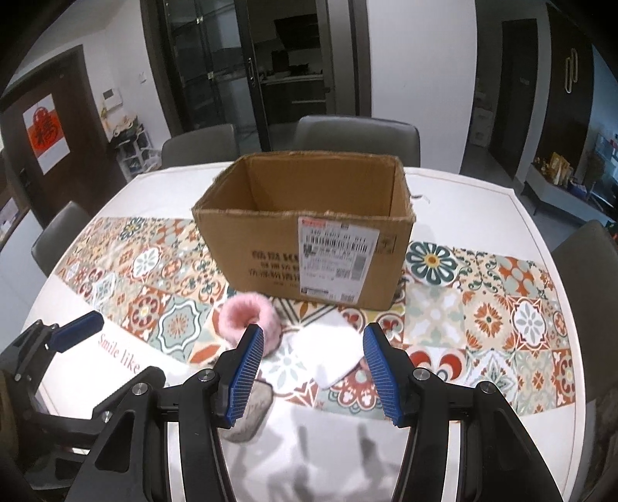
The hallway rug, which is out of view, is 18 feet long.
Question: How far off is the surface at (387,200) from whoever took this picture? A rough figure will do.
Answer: Close to 326 mm.

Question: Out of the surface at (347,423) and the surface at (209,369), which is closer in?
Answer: That's the surface at (209,369).

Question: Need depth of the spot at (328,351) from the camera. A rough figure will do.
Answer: That's 269 mm.

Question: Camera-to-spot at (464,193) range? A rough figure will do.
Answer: Roughly 469 mm from the viewpoint.

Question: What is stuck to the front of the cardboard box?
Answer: A white printed label is stuck to the front of the cardboard box.

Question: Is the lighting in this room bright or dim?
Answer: Bright

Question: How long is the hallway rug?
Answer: The hallway rug is 18 feet long.

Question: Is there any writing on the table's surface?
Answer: Yes, there is writing on the table's surface.

